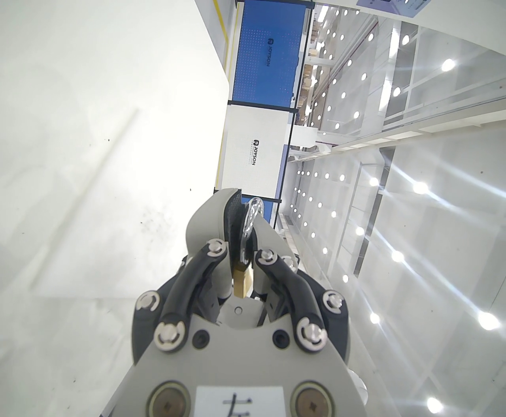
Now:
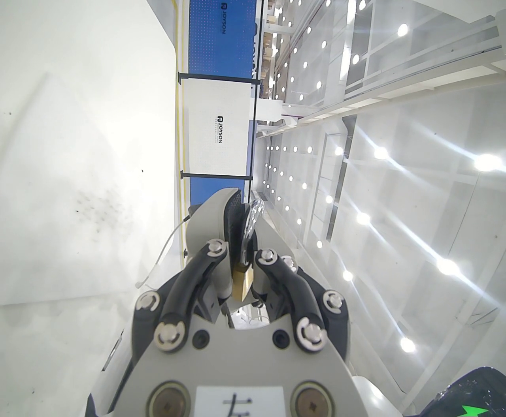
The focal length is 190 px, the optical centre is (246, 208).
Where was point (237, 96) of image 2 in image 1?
[274, 122]
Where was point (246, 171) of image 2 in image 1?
[275, 193]
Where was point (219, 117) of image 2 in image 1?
[255, 141]
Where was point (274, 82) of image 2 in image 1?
[311, 110]
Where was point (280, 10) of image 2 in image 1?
[322, 44]
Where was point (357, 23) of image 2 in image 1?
[400, 57]
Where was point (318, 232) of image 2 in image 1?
[345, 265]
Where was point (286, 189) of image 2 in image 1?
[314, 215]
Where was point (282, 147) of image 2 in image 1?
[313, 172]
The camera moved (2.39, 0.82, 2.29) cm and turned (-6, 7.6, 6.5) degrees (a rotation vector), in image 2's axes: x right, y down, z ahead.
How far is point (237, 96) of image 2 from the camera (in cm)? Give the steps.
Same point in image 1: (274, 122)
Lens distortion: small
With the camera's turn undone = (274, 122) rotated by (6, -7.6, -6.5) degrees = (238, 96)
Disparity in x = 238 - 237 = 1 px, too small to triangulate
Depth by eye ≈ 262.6 cm
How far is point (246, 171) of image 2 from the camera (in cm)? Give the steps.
Same point in image 1: (275, 193)
Lens distortion: small
With the camera's turn undone = (275, 193) rotated by (6, -7.6, -6.5) degrees = (247, 171)
Disparity in x = 247 - 246 = 1 px, too small to triangulate
Depth by eye ≈ 295.5 cm
